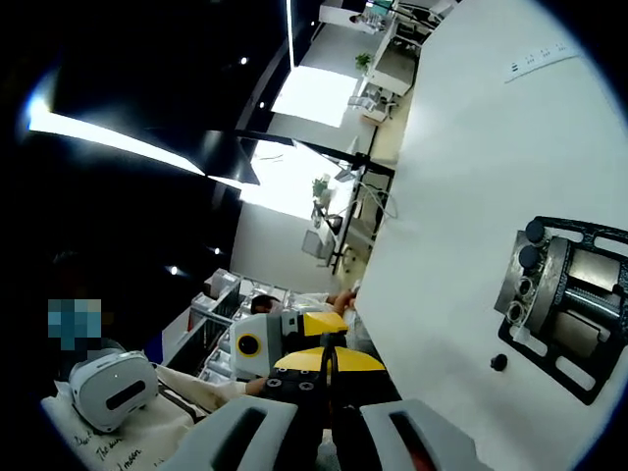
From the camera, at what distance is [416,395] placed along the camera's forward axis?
0.240 metres

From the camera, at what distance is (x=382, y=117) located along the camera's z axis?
4012 mm

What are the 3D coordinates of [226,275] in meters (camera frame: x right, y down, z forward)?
(-1.462, 0.379, 2.867)

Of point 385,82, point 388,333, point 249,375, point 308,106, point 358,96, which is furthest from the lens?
point 308,106

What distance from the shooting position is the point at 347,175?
728 mm

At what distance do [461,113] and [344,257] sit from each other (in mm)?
3915

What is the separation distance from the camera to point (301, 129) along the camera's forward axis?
162.08 inches

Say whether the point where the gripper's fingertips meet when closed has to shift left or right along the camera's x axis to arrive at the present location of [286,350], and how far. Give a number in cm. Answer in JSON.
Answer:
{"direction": "left", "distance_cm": 4.9}

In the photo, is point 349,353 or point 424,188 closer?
point 349,353

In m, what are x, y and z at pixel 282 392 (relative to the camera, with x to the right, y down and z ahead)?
(-0.015, 0.052, 0.061)

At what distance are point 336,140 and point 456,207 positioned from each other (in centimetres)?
462.5

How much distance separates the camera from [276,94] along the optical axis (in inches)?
147.33

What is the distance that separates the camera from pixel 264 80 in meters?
3.089

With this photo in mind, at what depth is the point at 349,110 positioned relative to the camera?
13.381ft

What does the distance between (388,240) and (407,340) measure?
11.71 inches

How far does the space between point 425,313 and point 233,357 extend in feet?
0.968

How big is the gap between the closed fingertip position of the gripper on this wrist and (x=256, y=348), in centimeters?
12.5

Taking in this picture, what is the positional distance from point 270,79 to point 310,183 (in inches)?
105.31

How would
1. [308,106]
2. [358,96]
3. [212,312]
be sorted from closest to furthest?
[212,312] → [358,96] → [308,106]

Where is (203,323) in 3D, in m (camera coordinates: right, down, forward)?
(-1.246, 0.761, 1.807)

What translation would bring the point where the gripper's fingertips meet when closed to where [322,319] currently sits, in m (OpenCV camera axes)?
(-0.005, -0.008, 0.028)

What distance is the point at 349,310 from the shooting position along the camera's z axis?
43.33 inches

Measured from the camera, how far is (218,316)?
1.942 m

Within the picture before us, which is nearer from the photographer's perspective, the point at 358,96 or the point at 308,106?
the point at 358,96

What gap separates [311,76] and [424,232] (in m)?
5.355

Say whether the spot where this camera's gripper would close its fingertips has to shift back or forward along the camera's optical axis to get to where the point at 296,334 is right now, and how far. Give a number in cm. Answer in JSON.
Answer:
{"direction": "forward", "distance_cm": 9.7}

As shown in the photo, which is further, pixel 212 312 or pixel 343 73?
pixel 343 73
